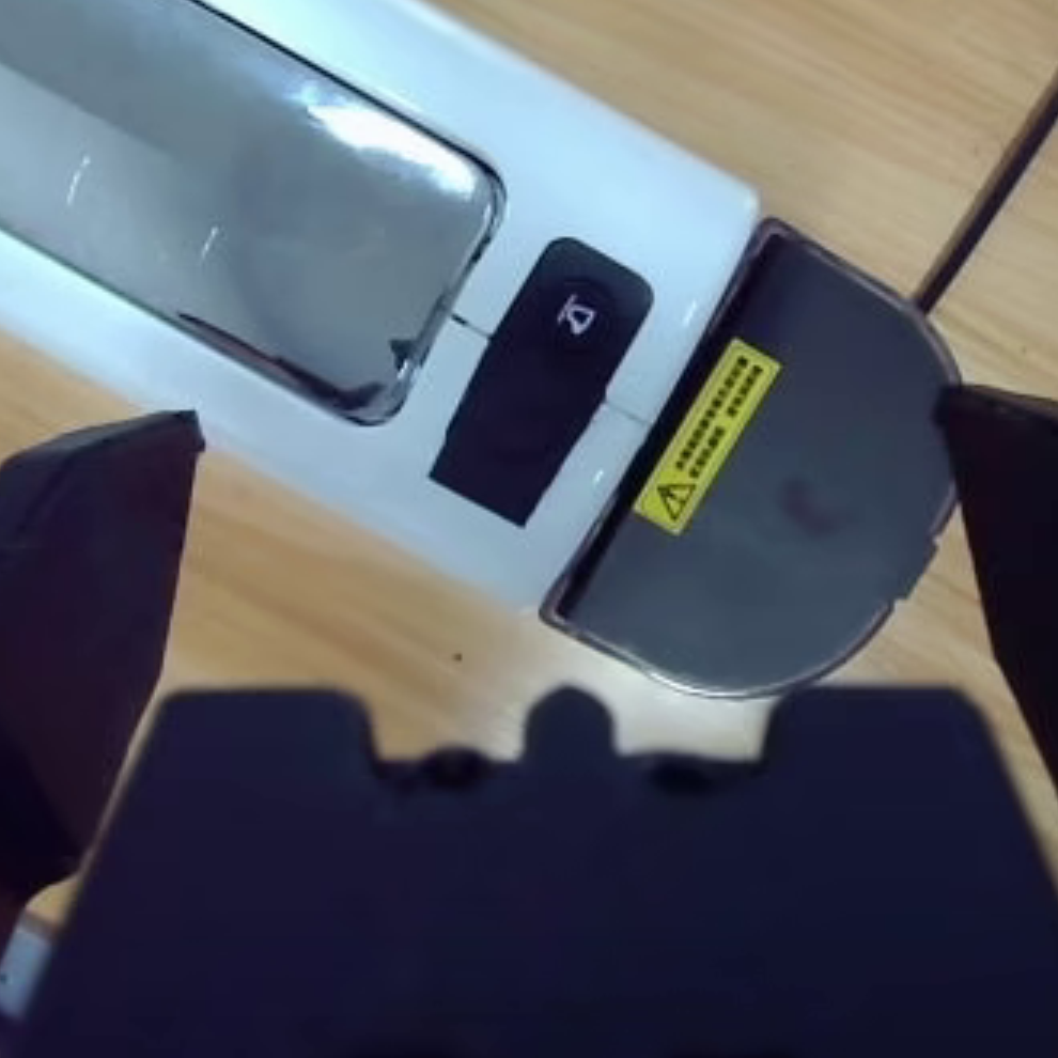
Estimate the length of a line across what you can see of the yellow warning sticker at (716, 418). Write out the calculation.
Physical span ≈ 4.5 cm
Edge pixels: (654, 523), (758, 350)
Span in the image = √((758 − 654)² + (523 − 350)²) = 202 px
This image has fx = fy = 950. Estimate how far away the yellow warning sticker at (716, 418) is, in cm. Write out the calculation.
Depth = focal length × physical span ÷ span in the image = 950 × 4.5 ÷ 202 = 21.2 cm
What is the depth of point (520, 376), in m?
0.161
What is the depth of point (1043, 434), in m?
0.097
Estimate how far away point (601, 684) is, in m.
0.397
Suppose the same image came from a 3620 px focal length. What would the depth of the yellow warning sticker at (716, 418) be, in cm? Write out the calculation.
Depth = focal length × physical span ÷ span in the image = 3620 × 4.5 ÷ 202 = 80.6 cm
